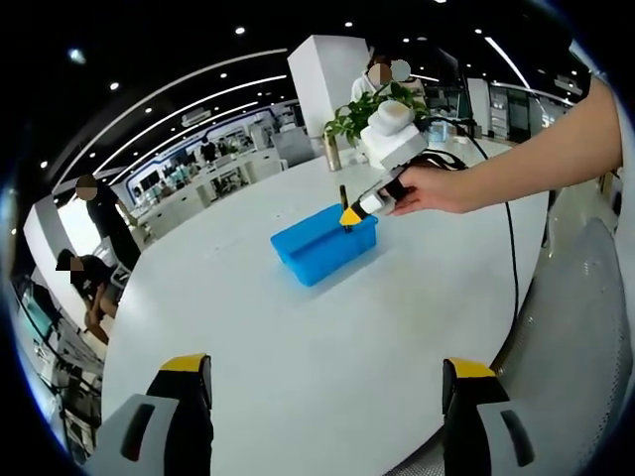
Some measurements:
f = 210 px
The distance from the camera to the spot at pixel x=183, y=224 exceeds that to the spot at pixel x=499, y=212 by 477mm.
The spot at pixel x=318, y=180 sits 765mm from the camera.
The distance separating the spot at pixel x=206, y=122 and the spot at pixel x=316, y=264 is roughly 5574mm.
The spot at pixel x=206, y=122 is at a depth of 3711mm.
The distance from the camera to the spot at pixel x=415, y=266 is 317mm.
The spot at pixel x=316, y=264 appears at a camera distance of 319mm.
